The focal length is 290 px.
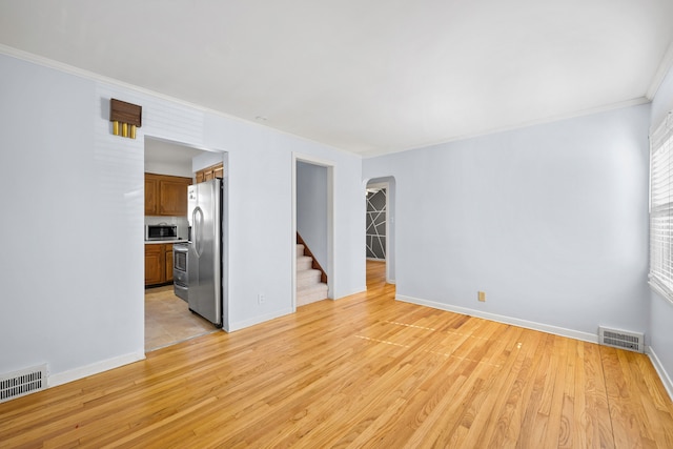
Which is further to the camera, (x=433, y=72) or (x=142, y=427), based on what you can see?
(x=433, y=72)

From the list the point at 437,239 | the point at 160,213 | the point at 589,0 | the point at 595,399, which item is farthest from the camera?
the point at 160,213

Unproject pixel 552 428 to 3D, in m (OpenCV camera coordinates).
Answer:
(1.33, 1.25, 1.80)

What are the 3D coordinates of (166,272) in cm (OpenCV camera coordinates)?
(-341, 97, 588)

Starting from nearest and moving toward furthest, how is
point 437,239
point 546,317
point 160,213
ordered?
1. point 546,317
2. point 437,239
3. point 160,213

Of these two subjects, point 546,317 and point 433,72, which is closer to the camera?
point 433,72

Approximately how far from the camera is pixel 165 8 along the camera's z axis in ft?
5.51

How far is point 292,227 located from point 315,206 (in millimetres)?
1169

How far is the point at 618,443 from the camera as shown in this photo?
1.68 m

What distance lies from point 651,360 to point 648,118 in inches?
88.7

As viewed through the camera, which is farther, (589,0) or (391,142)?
(391,142)

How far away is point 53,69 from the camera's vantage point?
7.38 feet

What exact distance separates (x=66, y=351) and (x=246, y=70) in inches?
104

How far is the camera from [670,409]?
1.96 meters

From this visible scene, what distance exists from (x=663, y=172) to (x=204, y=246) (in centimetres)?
454

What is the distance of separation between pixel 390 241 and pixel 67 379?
538 centimetres

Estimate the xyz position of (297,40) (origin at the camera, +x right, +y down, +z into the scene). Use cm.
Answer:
(-27, -124, 198)

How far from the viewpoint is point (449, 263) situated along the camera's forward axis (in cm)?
420

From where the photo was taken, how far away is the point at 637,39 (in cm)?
195

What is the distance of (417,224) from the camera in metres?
4.52

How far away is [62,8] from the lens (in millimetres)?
1678

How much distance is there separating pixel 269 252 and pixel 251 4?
106 inches

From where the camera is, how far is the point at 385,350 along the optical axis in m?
2.89
